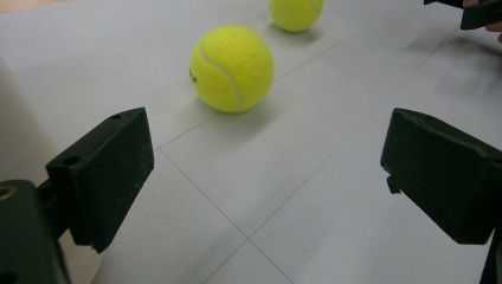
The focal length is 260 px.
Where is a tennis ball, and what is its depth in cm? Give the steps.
Position in the image: (231, 62)
Opposite edges: (231, 26), (231, 111)
Size in pixels = 111 − 26 = 85 px
Real size ≈ 6.1 cm
Depth = focal length × real size / size in pixels = 260 × 6.1 / 85 = 18.7 cm
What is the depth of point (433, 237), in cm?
15.5
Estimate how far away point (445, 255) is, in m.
0.148
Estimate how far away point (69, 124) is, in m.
0.183
